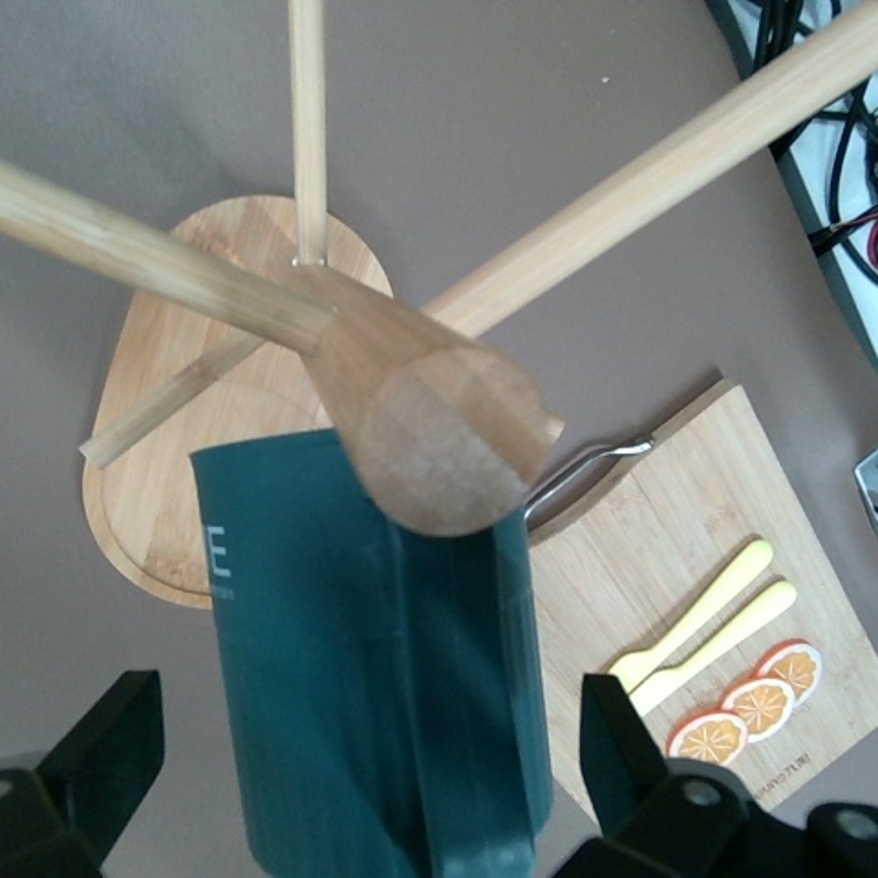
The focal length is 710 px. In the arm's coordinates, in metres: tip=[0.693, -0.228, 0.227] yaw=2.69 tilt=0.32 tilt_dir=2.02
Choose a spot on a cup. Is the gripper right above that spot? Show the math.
Cup: pixel (368, 734)
Spot straight below the gripper: (371, 714)
Offset right in the picture ≈ -0.007 m
Offset up in the picture ≈ 0.021 m (as if seen from straight overhead; perspective puts the point's pixel below the landing spot)
Picture right, in the arm's axes = (cos(yaw), sin(yaw)) = (cos(2.69), sin(2.69)) = (-0.900, 0.436)
Picture up, in the arm's axes = (-sin(yaw), cos(yaw)) = (-0.436, -0.900)
Move = offset right * picture right + offset up * picture up = -0.007 * (-0.900, 0.436) + 0.021 * (-0.436, -0.900) = (-0.003, -0.022) m
Goal = tip + move = (0.693, -0.228) + (-0.003, -0.022) = (0.690, -0.250) m
Distance to move = sqrt((-0.003)^2 + (-0.022)^2) = 0.022 m
Lined up (within 0.02 m)? 0.022 >= 0.02, so no
